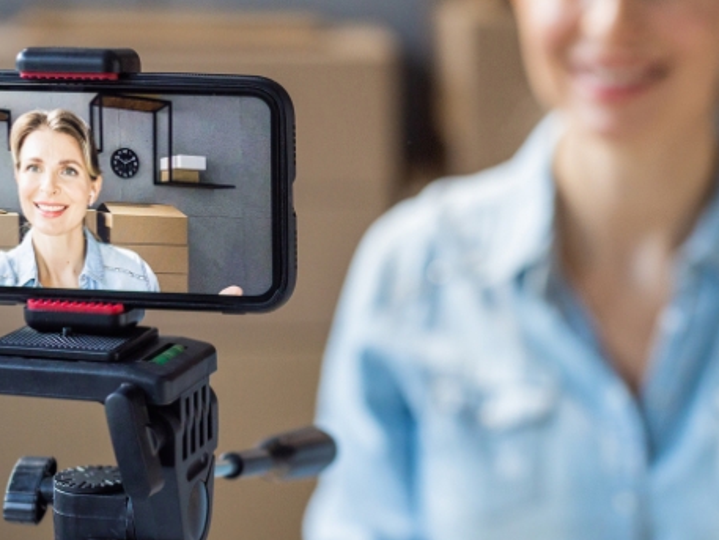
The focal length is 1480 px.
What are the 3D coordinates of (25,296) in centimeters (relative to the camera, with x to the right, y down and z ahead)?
(-9, 1, 40)

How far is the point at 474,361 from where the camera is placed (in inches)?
40.5

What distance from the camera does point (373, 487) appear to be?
1.00 meters

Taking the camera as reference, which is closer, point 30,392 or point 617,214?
point 30,392

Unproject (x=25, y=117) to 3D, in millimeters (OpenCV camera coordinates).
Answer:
(-83, -38, 382)

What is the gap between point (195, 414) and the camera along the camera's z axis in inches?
16.1

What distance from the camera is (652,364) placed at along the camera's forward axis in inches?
40.2

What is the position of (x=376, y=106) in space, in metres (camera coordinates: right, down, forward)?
(0.01, -0.13, 1.15)

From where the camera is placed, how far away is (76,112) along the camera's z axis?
0.38 metres

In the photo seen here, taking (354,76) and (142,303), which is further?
(354,76)

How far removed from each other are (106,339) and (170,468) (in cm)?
4

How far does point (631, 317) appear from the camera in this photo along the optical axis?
105cm

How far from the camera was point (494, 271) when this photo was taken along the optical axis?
1.05 metres

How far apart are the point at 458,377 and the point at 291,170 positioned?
65 cm

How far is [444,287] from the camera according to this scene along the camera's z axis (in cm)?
106

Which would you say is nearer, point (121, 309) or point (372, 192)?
point (121, 309)

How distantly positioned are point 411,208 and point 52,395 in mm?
724

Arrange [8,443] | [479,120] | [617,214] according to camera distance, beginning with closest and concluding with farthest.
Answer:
[8,443], [617,214], [479,120]

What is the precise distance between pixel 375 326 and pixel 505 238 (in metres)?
0.12

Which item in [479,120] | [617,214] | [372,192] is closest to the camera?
[372,192]

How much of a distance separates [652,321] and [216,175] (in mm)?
712

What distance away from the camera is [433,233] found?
108cm

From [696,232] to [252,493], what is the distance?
61 centimetres
